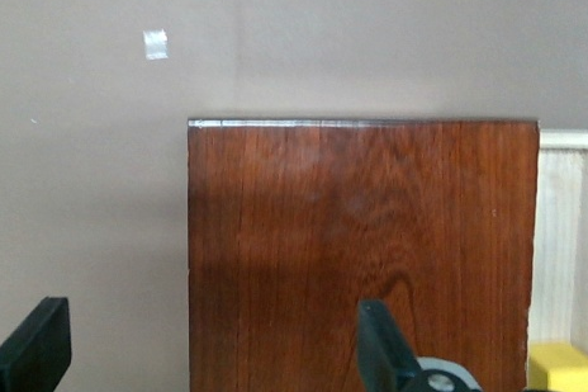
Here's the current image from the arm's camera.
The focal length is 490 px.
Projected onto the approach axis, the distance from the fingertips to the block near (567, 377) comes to 242 millimeters.
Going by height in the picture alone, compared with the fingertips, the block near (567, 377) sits lower.
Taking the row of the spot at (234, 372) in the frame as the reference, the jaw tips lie above it.
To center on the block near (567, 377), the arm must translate right.
